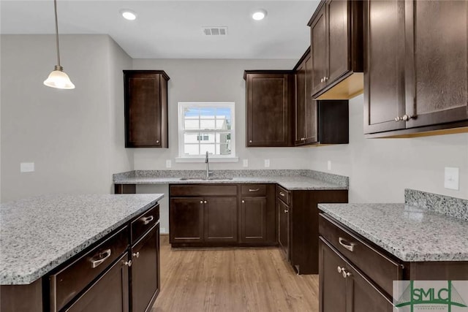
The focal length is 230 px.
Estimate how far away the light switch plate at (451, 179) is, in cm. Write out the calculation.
Opposite edges: (451, 167), (451, 189)
Real size ≈ 12.6 cm
Size in pixels = 189 - 167 = 22 px
Distance from the camera = focal length · real size / size in pixels = 230 · 12.6 / 22 = 131.7 cm
